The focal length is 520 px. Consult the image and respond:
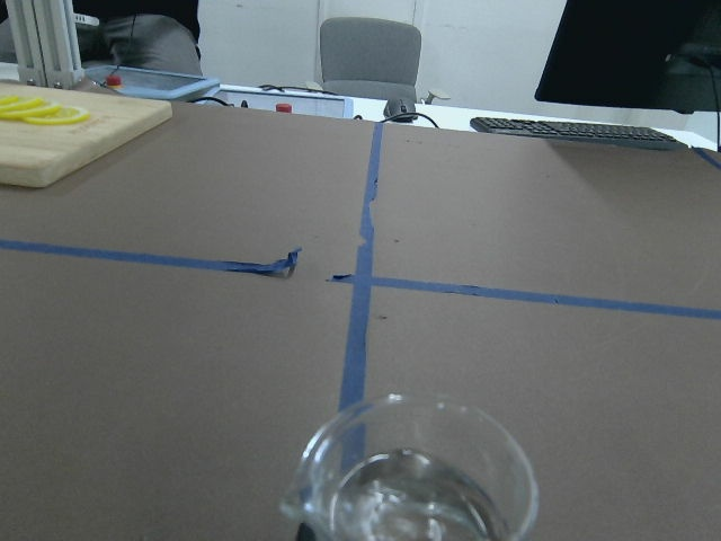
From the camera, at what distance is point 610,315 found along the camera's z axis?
299 mm

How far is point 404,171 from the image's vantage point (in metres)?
0.493

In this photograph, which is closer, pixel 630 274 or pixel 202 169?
pixel 630 274

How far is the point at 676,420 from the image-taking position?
22.6 centimetres

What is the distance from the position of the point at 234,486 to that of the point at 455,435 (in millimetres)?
85

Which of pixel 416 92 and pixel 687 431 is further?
pixel 416 92

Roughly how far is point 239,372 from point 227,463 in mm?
49

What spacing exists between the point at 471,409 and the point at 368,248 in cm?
15.1

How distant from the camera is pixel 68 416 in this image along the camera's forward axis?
197 millimetres

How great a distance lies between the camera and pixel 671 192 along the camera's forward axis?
0.517 m

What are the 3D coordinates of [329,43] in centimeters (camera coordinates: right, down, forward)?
(-13.5, -93.8, 216.9)

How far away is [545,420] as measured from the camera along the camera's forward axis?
0.718 feet

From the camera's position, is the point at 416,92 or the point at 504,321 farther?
the point at 416,92

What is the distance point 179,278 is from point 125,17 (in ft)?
4.958

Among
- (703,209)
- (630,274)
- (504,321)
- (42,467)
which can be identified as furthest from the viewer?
(703,209)

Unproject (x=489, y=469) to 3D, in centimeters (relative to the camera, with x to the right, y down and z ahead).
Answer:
(4.7, 7.4, 19.2)

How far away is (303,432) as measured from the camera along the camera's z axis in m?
0.201

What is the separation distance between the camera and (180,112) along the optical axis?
1.988 ft

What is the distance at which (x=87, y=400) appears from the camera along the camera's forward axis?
0.205 metres

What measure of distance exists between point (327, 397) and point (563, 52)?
2.036 ft

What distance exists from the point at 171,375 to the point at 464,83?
2.488 metres

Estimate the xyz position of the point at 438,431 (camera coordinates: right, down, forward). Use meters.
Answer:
(0.030, 0.064, 0.205)

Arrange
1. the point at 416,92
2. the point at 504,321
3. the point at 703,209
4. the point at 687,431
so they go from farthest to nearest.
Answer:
the point at 416,92, the point at 703,209, the point at 504,321, the point at 687,431
